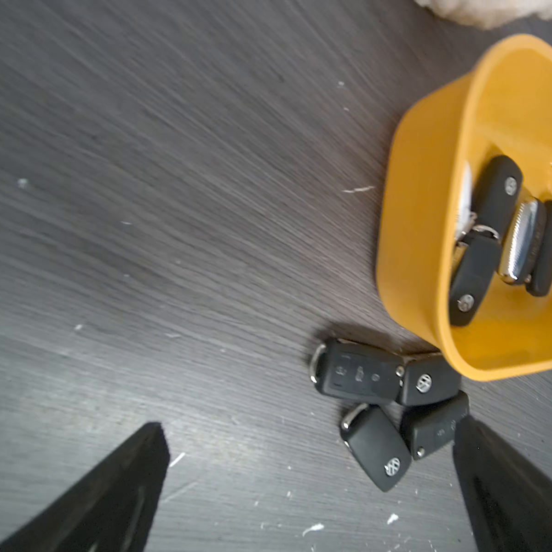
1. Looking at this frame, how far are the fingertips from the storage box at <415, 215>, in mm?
116
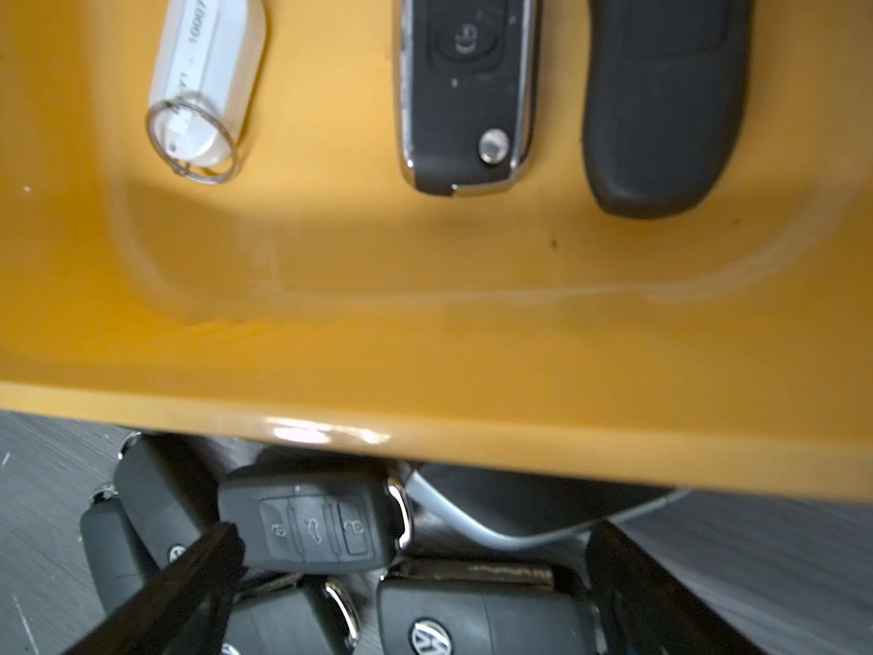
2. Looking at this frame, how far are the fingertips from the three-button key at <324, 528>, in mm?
39
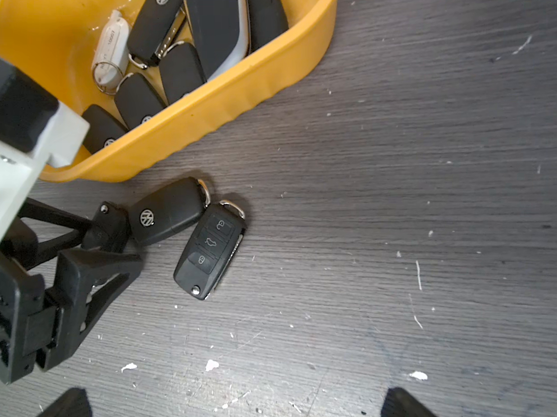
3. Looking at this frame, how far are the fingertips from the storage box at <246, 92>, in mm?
159
